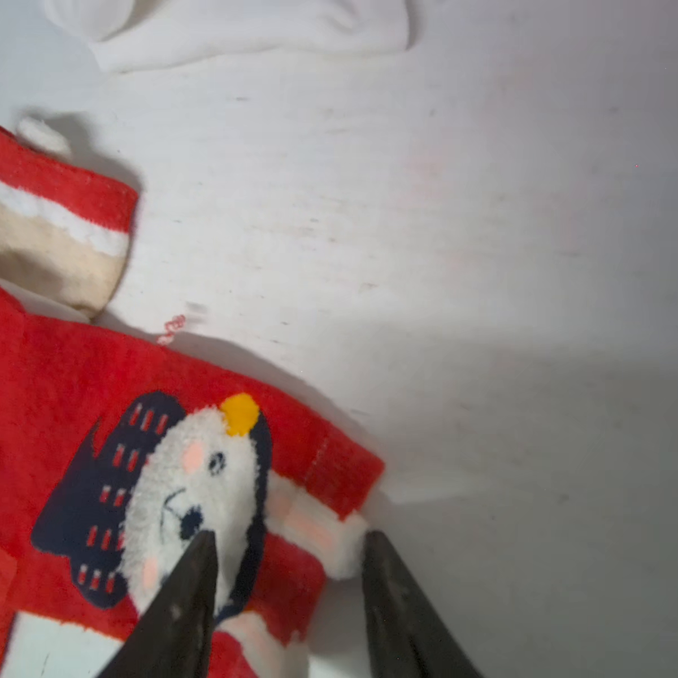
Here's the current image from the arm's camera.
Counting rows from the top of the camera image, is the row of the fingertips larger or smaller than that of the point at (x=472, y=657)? smaller
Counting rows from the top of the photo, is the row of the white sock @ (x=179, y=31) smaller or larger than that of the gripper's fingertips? smaller
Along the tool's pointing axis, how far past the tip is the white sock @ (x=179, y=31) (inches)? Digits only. 3
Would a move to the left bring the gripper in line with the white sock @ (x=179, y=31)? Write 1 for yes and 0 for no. 1
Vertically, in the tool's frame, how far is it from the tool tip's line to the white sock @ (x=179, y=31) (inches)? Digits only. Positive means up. +4
